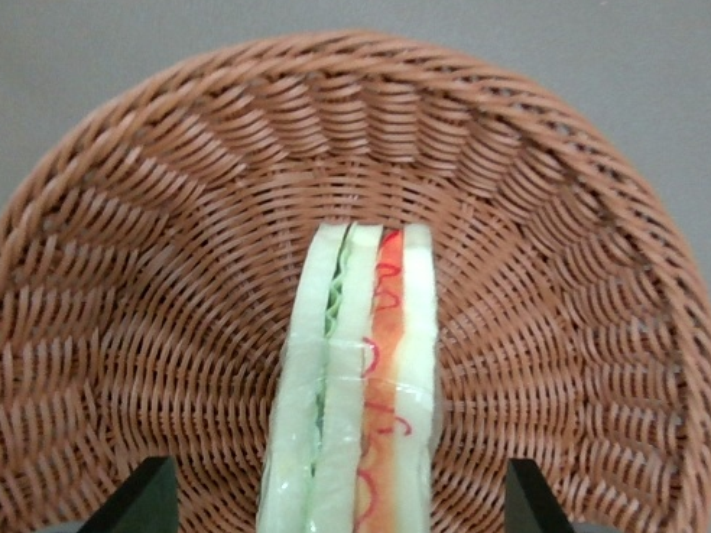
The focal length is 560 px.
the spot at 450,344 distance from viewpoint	0.24 m.
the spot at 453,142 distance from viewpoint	0.22 m.
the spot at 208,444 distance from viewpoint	0.25 m.
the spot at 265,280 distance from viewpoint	0.25 m.
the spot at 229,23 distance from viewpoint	0.25 m.
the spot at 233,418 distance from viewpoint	0.25 m.
